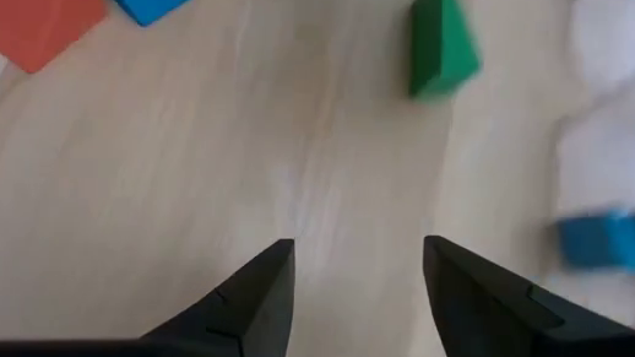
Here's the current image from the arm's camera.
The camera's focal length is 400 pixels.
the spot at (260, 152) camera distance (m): 0.178
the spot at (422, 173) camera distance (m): 0.199
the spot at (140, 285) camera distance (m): 0.151
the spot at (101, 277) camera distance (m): 0.148
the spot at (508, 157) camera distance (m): 0.216
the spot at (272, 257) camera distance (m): 0.092
